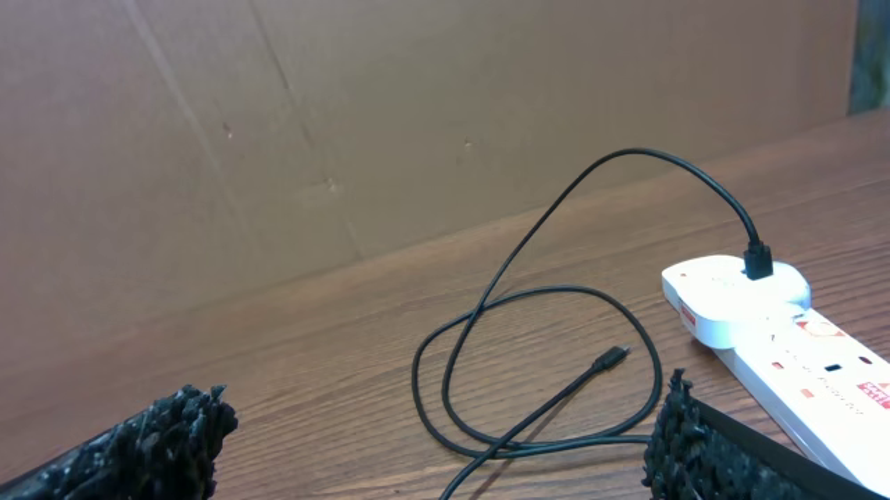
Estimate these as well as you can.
Q: How far left/right must the TCP travel to sit in line with the connector @ [758, 256]? Use a full sentence.
A: For the fingers to line up with the connector @ [758, 256], the hand should shift 195mm right.
Q: what's the forward distance to the connector @ [758, 256] from the fingertips along the gripper's pointing direction
Use a full sentence.
A: Looking down the gripper's axis, the fingertips are behind the connector @ [758, 256] by 179mm.
